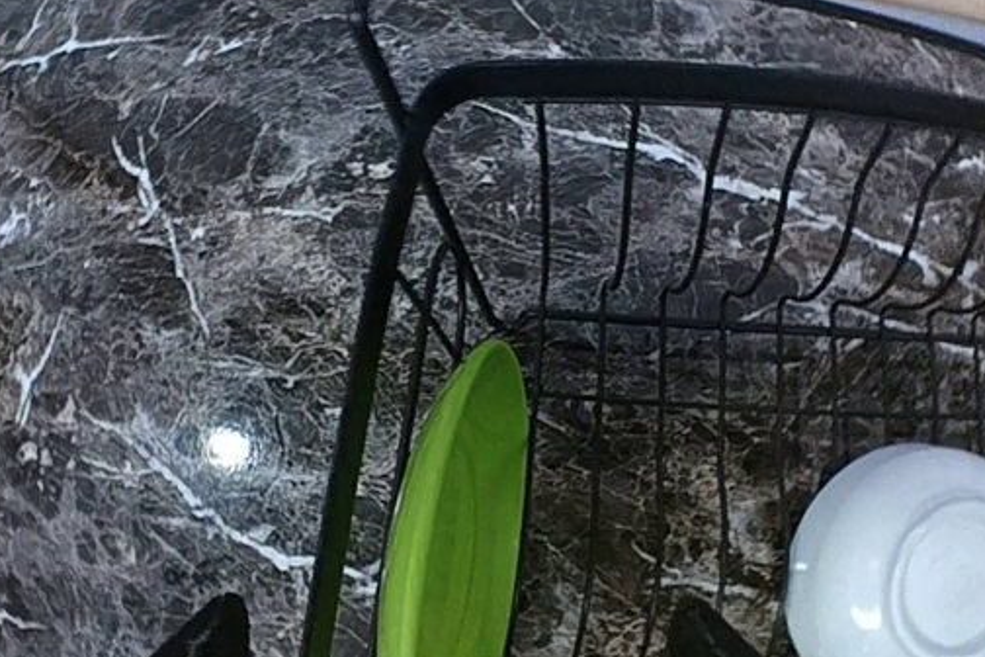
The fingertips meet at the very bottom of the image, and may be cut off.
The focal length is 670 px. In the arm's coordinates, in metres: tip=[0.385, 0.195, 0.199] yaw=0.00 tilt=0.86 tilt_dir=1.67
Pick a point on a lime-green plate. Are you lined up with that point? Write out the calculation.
Lime-green plate: at (446, 599)
Spot straight below the gripper: (503, 599)
Offset right in the picture ≈ -0.011 m
Offset up in the picture ≈ 0.003 m
Picture right, in the arm's axes = (cos(yaw), sin(yaw)) = (cos(0.00), sin(0.00)) = (1.000, 0.000)
Picture up, in the arm's axes = (-sin(yaw), cos(yaw)) = (0.000, 1.000)
Move = offset right × picture right + offset up × picture up = -0.011 × (1.000, 0.000) + 0.003 × (0.000, 1.000) = (-0.011, 0.003) m
Target = tip + move = (0.385, 0.195) + (-0.011, 0.003) = (0.374, 0.198) m
Length of the move = √((-0.011)² + 0.003²) = 0.011 m
Lined up (within 0.02 m)? 0.011 < 0.02, so yes
